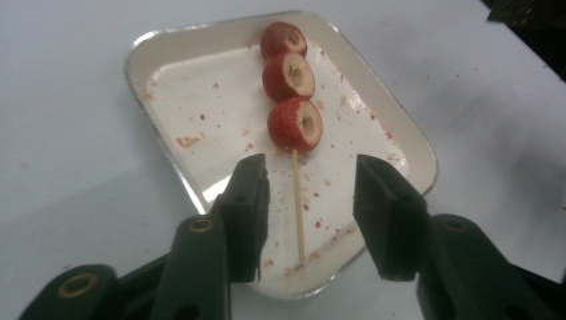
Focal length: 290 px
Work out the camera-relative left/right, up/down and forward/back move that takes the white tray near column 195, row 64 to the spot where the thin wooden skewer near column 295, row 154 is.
right by 5.8 centimetres / down by 5.3 centimetres / back by 1.4 centimetres

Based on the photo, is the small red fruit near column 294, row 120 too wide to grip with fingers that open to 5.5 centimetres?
no

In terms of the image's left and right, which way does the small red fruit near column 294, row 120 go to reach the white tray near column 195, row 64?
left

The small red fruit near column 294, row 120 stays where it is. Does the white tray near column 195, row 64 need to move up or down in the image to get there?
down

